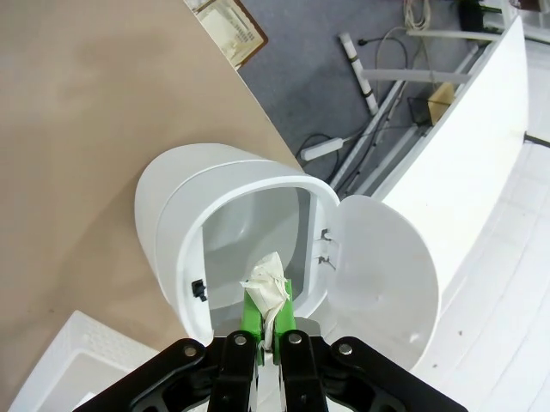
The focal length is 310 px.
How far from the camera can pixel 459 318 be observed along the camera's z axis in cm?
116.0

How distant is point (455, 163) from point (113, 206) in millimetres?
683

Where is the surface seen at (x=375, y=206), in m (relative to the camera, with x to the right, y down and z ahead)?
(0.059, -0.004, 0.181)

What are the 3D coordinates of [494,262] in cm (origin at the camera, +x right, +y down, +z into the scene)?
(103.5, 23.2, 121.2)

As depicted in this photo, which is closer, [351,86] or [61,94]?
[61,94]

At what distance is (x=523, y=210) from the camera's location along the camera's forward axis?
4.143ft

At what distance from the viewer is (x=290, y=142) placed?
4.766 feet

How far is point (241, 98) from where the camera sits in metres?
0.296

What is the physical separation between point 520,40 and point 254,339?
4.162 feet

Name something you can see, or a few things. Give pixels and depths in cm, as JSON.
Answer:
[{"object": "white bin", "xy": [168, 209], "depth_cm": 19.2}, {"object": "lid", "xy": [387, 266], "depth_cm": 17.7}]

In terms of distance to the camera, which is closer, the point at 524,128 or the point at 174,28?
the point at 174,28

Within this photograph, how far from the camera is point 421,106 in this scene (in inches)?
72.98

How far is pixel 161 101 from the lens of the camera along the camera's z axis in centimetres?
25.2

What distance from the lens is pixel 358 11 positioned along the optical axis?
1.403 metres

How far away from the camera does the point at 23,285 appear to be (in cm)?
22.4

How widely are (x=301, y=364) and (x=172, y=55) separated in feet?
0.856

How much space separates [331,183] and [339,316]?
1488mm

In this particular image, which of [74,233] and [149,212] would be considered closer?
[149,212]
